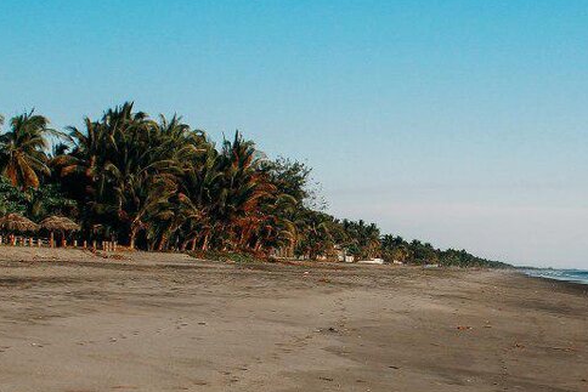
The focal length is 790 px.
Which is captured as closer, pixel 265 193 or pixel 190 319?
pixel 190 319

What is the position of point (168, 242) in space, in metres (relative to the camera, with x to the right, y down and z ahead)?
(-8.94, 3.48, 58.94)

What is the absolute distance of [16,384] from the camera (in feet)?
20.9

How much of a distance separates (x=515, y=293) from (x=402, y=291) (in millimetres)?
12985

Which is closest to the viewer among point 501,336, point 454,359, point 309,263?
point 454,359

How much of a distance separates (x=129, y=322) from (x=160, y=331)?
3.62ft

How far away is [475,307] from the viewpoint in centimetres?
2400

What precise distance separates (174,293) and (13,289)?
3848mm

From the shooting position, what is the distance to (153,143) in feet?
190

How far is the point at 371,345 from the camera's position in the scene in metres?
11.5

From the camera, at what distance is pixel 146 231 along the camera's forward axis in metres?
56.9

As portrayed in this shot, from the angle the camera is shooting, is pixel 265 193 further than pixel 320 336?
Yes

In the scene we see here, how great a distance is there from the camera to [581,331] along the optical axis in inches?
698

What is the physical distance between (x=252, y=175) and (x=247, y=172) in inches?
30.4

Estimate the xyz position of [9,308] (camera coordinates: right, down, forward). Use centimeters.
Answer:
(-406, 166, 1192)

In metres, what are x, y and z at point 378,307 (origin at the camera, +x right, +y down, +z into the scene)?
(2.18, 2.87, 19.88)

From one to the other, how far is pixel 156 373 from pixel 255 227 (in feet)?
191

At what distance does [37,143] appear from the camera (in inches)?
2402

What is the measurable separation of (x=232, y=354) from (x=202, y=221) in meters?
51.9

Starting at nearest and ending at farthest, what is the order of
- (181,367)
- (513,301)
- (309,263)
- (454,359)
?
1. (181,367)
2. (454,359)
3. (513,301)
4. (309,263)

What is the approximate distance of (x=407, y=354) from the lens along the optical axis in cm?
1081

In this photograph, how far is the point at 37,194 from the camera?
56.7 m

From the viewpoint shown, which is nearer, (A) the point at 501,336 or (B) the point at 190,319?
(B) the point at 190,319
